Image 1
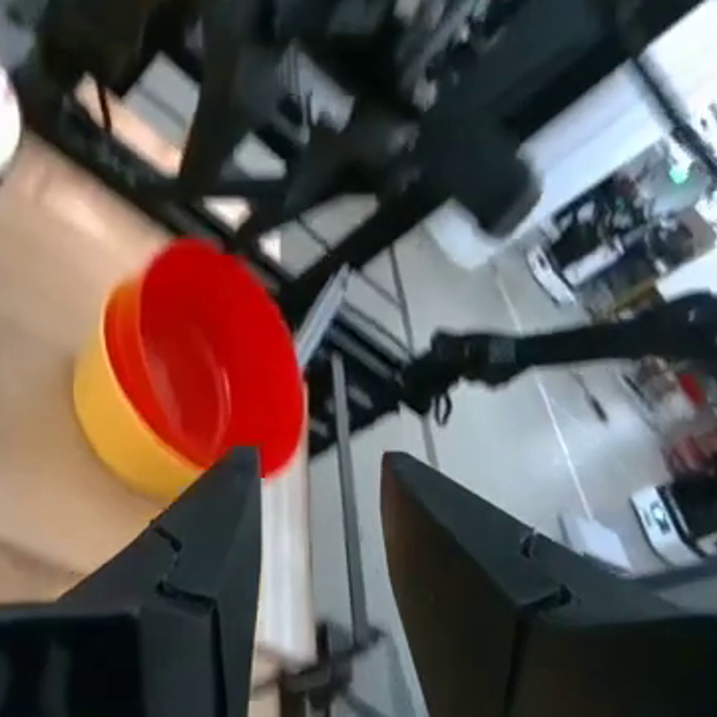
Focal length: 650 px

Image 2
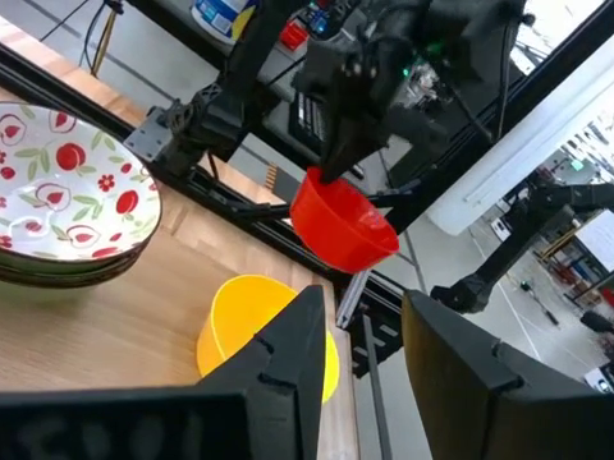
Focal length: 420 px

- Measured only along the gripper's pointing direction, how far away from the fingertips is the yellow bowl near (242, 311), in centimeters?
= 21.5
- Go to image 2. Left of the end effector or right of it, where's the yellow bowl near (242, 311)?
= left
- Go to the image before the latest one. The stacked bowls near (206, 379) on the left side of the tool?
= Yes.
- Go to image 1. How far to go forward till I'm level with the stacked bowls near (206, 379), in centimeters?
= 23.8
